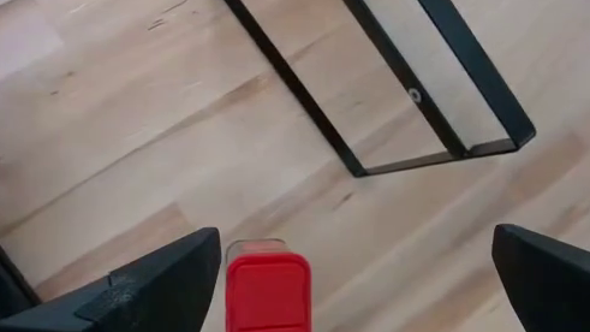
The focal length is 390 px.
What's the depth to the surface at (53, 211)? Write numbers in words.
twenty-eight centimetres

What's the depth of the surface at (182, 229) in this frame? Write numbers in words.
twenty-nine centimetres

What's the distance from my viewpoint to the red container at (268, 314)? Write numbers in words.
twenty-one centimetres

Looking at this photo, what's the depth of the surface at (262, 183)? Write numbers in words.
thirty centimetres

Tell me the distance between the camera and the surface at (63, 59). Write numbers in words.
twenty-eight centimetres

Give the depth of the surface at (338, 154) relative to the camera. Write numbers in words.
thirty-one centimetres

